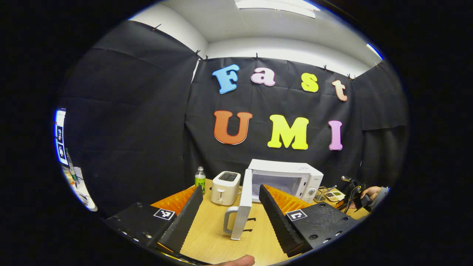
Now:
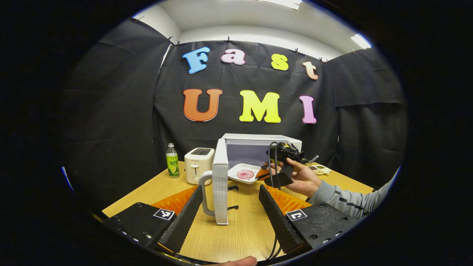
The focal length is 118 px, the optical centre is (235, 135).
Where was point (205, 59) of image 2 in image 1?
[235, 78]
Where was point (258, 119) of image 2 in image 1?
[286, 145]
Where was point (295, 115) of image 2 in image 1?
[322, 141]
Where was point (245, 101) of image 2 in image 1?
[274, 126]
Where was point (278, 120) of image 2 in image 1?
[306, 147]
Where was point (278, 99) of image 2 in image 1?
[307, 124]
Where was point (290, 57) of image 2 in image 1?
[320, 76]
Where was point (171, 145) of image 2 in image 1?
[201, 168]
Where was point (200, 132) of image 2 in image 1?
[229, 155]
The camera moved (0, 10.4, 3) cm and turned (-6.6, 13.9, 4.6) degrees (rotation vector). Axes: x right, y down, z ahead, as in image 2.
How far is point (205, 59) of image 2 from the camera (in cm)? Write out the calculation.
Same point in image 1: (235, 78)
Lens distortion: too large to triangulate
Depth ≈ 83.4 cm
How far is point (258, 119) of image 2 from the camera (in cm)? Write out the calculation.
Same point in image 1: (286, 145)
Lens distortion: small
Corrected for the turn = (286, 145) rotated by (6.6, -13.9, -4.6) degrees = (255, 128)
Parallax in y = 128 − 119 = 9 px, too small to triangulate
Depth ≈ 90.8 cm
